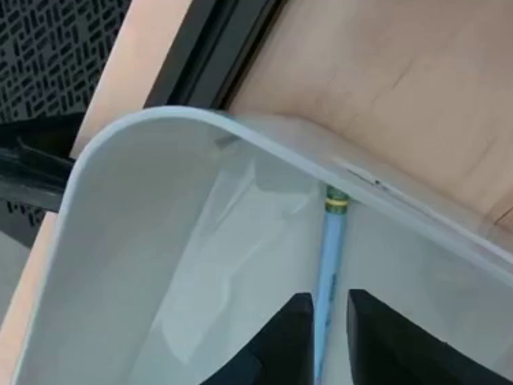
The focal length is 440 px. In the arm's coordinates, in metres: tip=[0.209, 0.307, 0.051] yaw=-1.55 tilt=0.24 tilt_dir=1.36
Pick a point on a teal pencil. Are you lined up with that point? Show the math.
Teal pencil: at (330, 276)
Where the gripper would land: (349, 243)
Error right in the image ≈ -0.006 m
Error up in the image ≈ -0.012 m
Image right, in the arm's axes = (cos(yaw), sin(yaw)) = (cos(-1.55), sin(-1.55)) = (0.021, -1.000)
Image up, in the arm's axes = (-sin(yaw), cos(yaw)) = (1.000, 0.021)
Move = error right * image right + error up * image up = -0.006 * (0.021, -1.000) + (-0.012) * (1.000, 0.021) = (-0.012, 0.006) m
Goal = tip + move = (0.209, 0.307) + (-0.012, 0.006) = (0.197, 0.313) m
Distance to move = sqrt((-0.012)^2 + 0.006^2) = 0.013 m
Lined up (within 0.02 m)? 0.013 < 0.02, so yes
